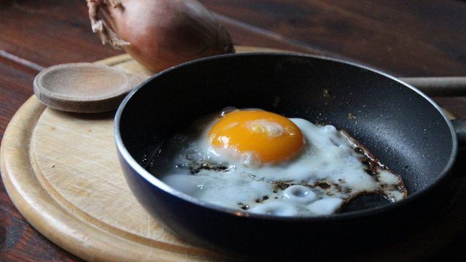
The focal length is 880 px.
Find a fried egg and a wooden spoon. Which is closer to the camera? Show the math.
Fried egg: pixel (272, 165), depth ≈ 43.7 cm
Wooden spoon: pixel (117, 85), depth ≈ 48.9 cm
Comparison: 43.7 < 48.9
Answer: fried egg
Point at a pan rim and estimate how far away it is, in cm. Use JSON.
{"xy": [280, 218], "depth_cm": 34.6}
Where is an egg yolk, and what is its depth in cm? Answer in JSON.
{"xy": [257, 135], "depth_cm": 44.3}
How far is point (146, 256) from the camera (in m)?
0.377
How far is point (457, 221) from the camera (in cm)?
40.8
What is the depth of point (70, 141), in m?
0.450
